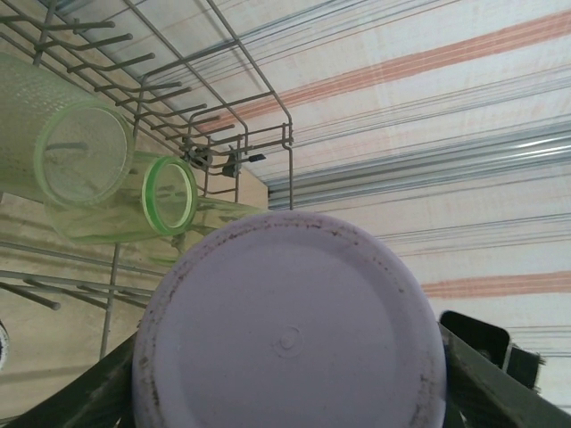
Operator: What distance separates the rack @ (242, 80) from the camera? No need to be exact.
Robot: Depth: 0.50 meters.
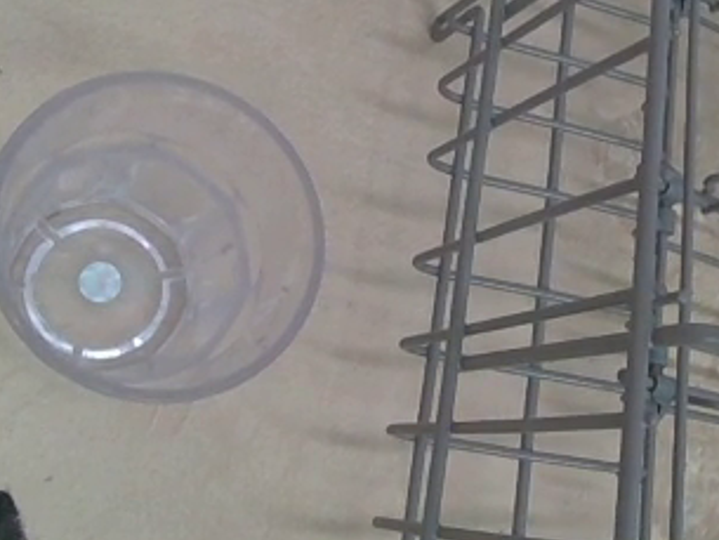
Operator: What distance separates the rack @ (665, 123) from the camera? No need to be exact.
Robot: Depth: 0.22 meters.
